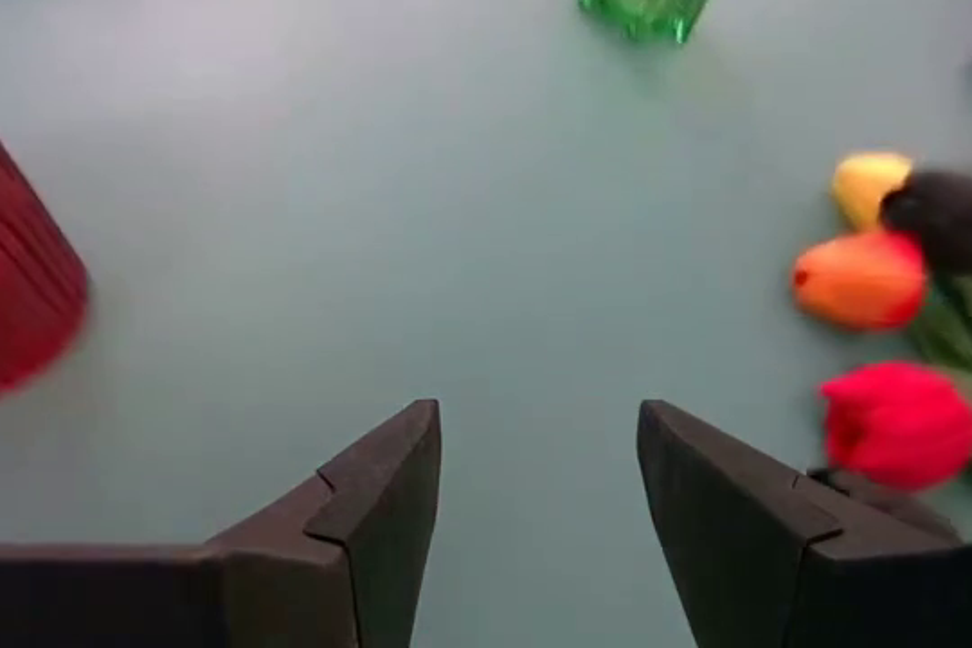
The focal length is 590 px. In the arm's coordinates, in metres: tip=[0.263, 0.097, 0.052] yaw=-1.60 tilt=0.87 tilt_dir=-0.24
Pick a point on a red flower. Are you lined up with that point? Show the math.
Red flower: at (899, 414)
Where the gripper would land, going straight down: (476, 501)
Gap right in the image ≈ 0.139 m
Gap up in the image ≈ 0.030 m
Image right, in the arm's axes = (cos(yaw), sin(yaw)) = (cos(-1.60), sin(-1.60)) = (-0.029, -1.000)
Image up, in the arm's axes = (-sin(yaw), cos(yaw)) = (1.000, -0.029)
Move = gap right × image right + gap up × image up = 0.139 × (-0.029, -1.000) + 0.030 × (1.000, -0.029) = (0.026, -0.140) m
New position = tip + move = (0.263, 0.097) + (0.026, -0.140) = (0.289, -0.043) m
Length of the move = √(0.026² + (-0.140)²) = 0.142 m
Lined up (within 0.02 m)? 0.142 ≥ 0.02, so no
